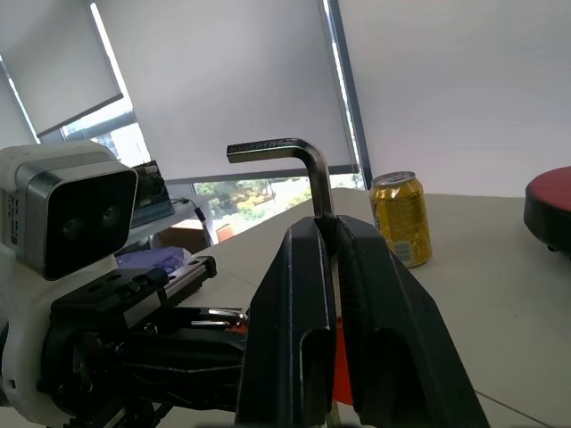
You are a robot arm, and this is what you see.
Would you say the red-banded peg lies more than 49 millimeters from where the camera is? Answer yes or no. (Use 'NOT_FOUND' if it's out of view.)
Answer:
NOT_FOUND
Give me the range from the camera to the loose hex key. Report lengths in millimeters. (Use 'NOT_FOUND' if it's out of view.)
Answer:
About 106 millimeters.
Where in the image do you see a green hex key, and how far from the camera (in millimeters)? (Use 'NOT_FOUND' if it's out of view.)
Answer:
NOT_FOUND
